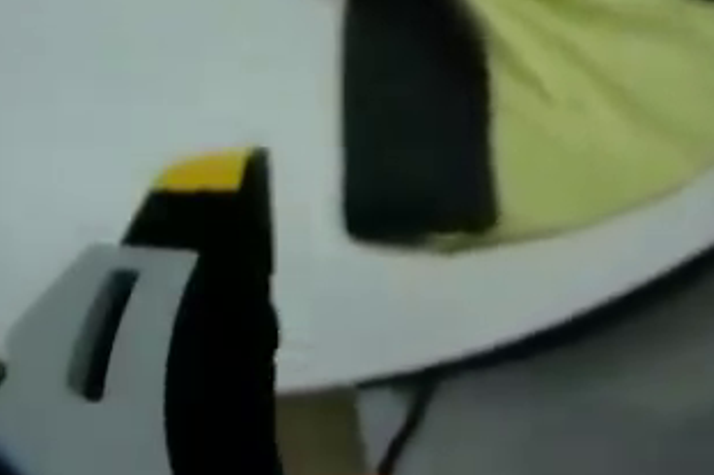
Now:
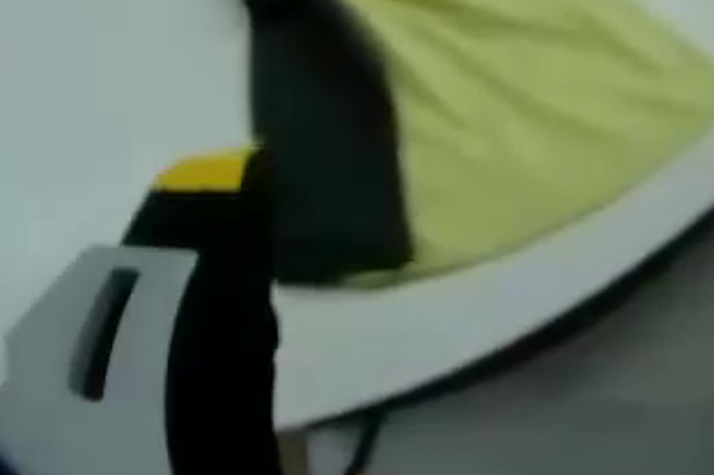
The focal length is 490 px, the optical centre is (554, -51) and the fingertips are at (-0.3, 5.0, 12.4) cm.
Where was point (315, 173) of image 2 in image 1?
[406, 137]
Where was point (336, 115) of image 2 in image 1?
[430, 84]
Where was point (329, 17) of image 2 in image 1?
out of view
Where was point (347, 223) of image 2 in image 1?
[434, 187]
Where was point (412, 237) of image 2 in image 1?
[497, 204]
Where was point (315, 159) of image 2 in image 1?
[405, 125]
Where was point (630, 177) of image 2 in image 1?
[704, 165]
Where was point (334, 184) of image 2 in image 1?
[424, 149]
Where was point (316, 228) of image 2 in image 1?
[402, 191]
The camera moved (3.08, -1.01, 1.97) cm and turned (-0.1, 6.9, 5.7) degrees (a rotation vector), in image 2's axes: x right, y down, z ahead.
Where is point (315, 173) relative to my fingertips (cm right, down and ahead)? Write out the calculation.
In image 1: (406, 137)
Lens distortion: too large to triangulate
Depth ≈ 24.6 cm
Right of the camera ≈ -14.3 cm
Down from the camera ≈ 13.4 cm
Offset = (right, down, depth) - fingertips = (-14.3, 13.4, 24.6) - (-0.3, 5.0, 12.4) = (-14.0, 8.4, 12.2) cm
Between the fingers? no
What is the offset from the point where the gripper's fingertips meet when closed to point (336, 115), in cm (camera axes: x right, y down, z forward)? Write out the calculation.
In image 1: (430, 84)
Lens distortion: too large to triangulate
Depth ≈ 28.3 cm
Right of the camera ≈ -14.2 cm
Down from the camera ≈ 10.8 cm
Offset = (right, down, depth) - fingertips = (-14.2, 10.8, 28.3) - (-0.3, 5.0, 12.4) = (-13.9, 5.8, 15.9) cm
Between the fingers? no
